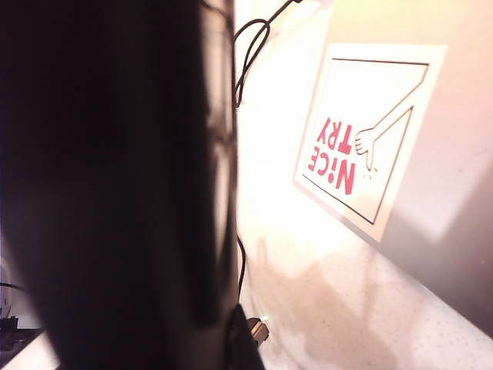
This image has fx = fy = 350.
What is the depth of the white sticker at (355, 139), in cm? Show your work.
Real size ≈ 9.1 cm
Endpoints: (332, 209), (388, 45)
Apparent size = √((388 − 332)² + (209 − 45)²) = 173 px
Depth = focal length × real size ÷ apparent size = 350 × 9.1 ÷ 173 = 18.4 cm
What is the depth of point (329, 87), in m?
0.217
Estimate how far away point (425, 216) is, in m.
0.147
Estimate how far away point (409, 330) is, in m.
0.177
